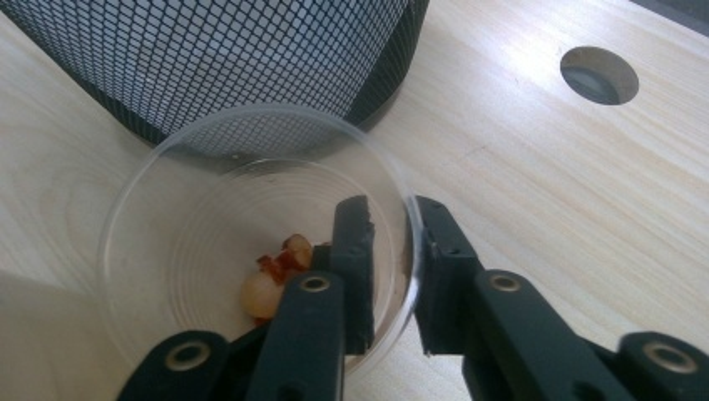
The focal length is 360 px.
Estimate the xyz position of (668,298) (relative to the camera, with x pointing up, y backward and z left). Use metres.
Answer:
(-0.047, -0.173, -0.151)

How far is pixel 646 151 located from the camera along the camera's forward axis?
20.7cm

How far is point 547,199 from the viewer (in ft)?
0.631

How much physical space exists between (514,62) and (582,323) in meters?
0.159

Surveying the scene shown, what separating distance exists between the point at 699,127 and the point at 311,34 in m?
0.239

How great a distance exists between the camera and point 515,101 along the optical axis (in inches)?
8.62

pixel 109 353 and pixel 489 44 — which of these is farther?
pixel 489 44

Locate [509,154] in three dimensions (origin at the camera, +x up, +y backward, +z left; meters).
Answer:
(0.026, -0.203, -0.087)

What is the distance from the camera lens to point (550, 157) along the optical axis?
203 millimetres

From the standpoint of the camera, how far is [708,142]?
21.1 cm

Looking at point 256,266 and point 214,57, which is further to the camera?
point 256,266

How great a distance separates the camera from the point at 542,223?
0.613ft

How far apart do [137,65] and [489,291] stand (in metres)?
0.130

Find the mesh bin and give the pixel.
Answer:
(226, 57)

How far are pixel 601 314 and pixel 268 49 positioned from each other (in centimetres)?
18.4

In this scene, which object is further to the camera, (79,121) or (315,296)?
(79,121)

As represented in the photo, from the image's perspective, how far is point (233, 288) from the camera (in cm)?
15.9

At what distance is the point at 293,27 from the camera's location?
0.119 m
